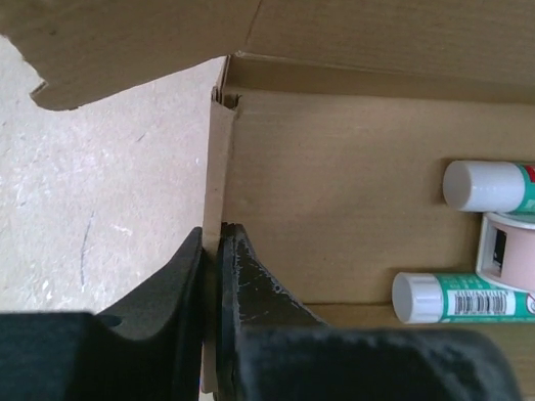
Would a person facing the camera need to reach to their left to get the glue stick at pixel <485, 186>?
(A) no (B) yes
B
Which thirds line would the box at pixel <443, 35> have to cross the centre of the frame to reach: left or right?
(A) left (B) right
A
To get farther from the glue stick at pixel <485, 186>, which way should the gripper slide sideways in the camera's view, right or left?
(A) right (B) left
B
